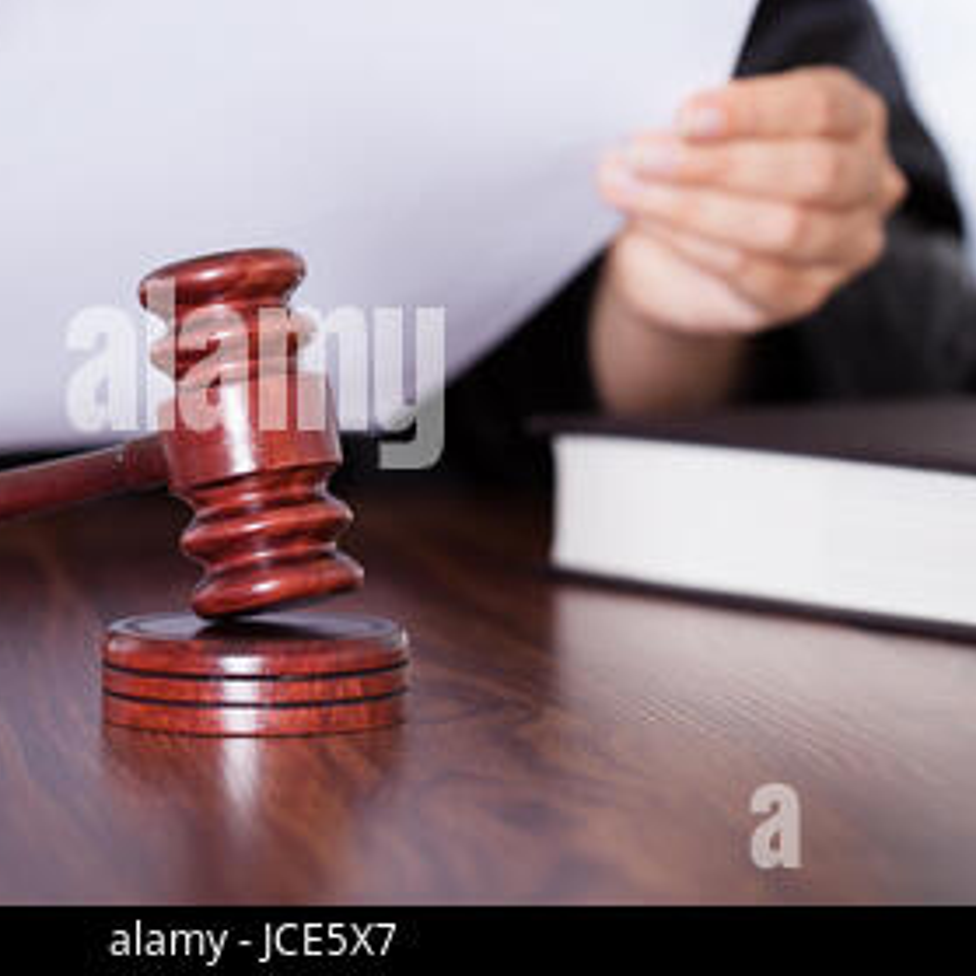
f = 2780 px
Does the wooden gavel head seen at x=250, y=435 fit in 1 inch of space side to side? No
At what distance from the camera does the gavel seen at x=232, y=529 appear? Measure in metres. Around 0.747 metres
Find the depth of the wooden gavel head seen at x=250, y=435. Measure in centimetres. Around 74.3 centimetres
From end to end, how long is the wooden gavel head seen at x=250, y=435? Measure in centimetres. Around 9.6 centimetres
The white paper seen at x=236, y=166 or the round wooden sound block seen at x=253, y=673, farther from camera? The white paper
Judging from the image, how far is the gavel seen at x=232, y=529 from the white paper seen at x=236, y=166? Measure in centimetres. Around 17.2 centimetres
